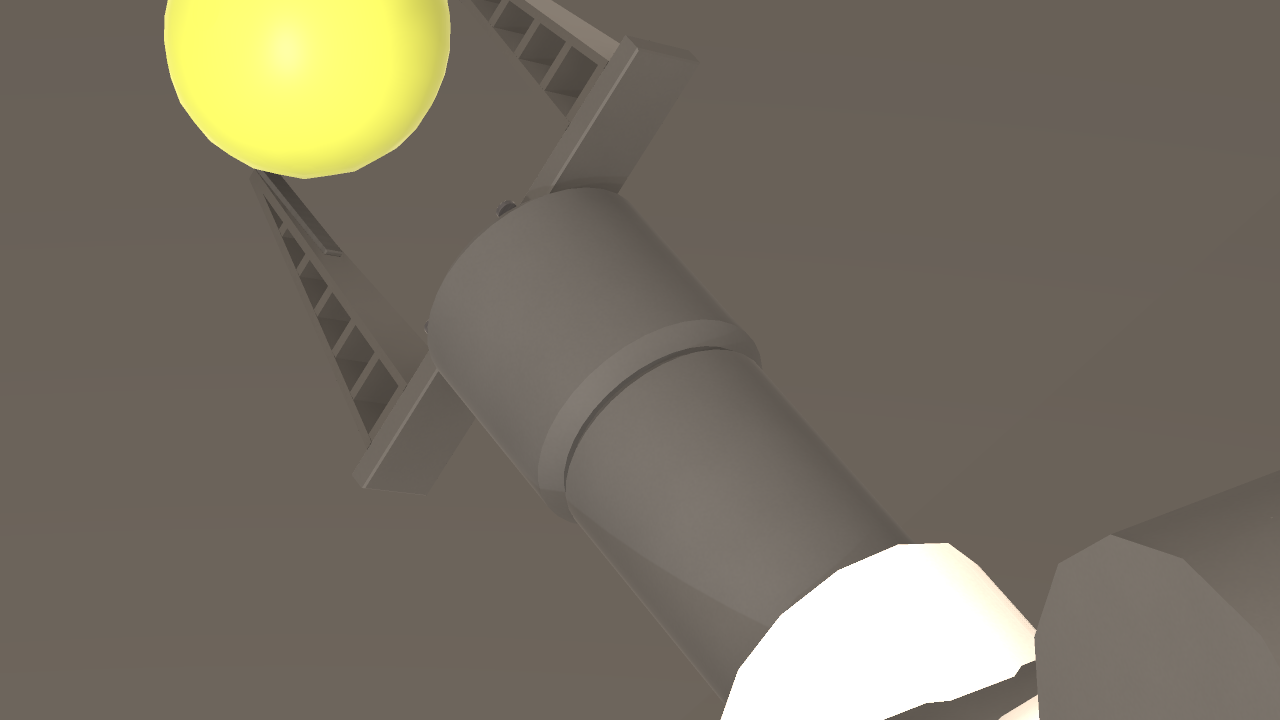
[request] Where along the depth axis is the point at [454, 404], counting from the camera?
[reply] 0.95 meters
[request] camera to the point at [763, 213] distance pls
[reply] 2.67 meters
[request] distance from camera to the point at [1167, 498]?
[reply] 2.43 meters
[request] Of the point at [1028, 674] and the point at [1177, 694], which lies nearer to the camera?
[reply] The point at [1177, 694]
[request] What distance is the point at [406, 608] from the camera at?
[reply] 2.35 meters
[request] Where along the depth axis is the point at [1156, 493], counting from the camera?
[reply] 2.44 meters
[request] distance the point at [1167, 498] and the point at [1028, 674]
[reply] 1.64 meters
